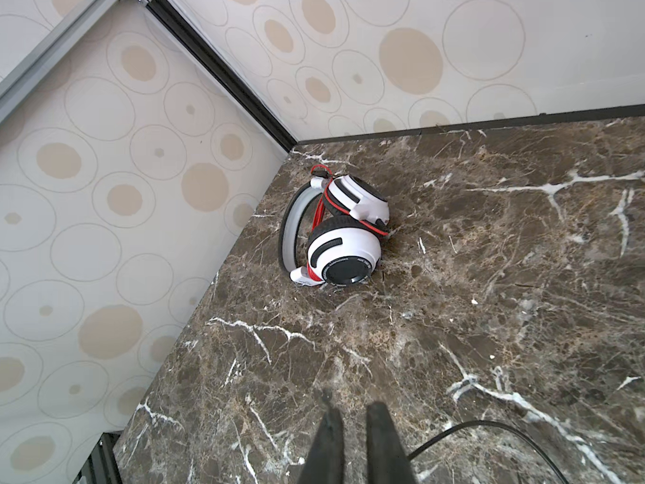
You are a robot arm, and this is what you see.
In this image, the depth of the white headphones located at (341, 247) is roughly 38.9 cm.
In this image, the depth of pixel (34, 288) is roughly 61.9 cm.
In this image, the depth of pixel (598, 329) is roughly 25.1 cm.
